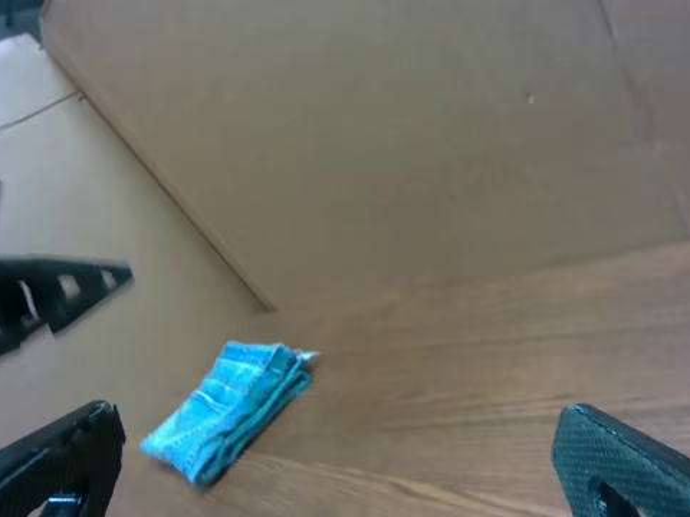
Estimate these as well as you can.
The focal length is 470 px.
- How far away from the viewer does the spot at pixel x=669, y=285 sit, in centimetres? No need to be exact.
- approx. 51 cm
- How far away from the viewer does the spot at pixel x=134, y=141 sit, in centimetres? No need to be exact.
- approx. 101 cm
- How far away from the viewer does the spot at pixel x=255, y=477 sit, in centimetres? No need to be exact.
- approx. 60 cm
